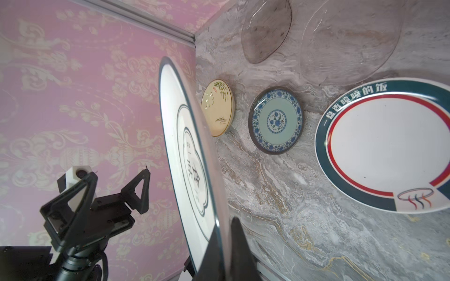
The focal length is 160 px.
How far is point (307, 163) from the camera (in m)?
0.335
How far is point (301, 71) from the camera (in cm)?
34.1
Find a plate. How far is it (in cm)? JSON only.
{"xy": [383, 131], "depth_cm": 24.4}
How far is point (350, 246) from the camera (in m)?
0.281
